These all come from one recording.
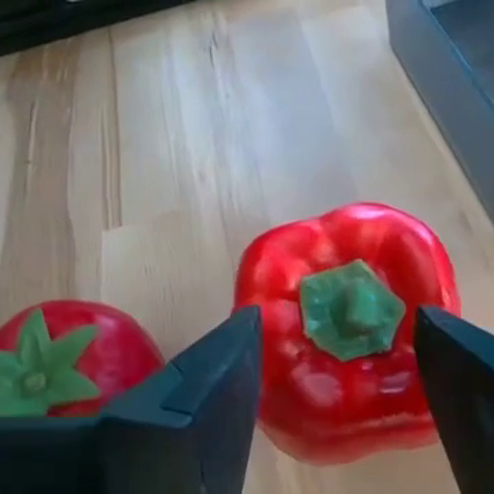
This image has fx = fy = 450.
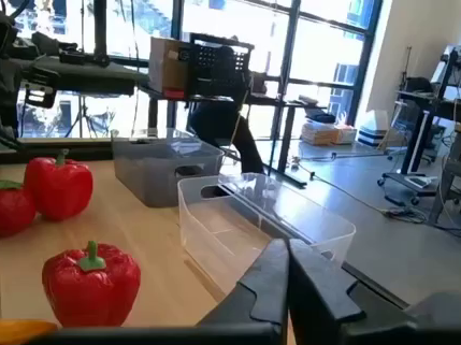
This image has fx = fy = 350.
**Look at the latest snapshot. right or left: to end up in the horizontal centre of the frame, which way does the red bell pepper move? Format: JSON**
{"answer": "right"}

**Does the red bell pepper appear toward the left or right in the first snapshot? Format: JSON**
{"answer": "right"}

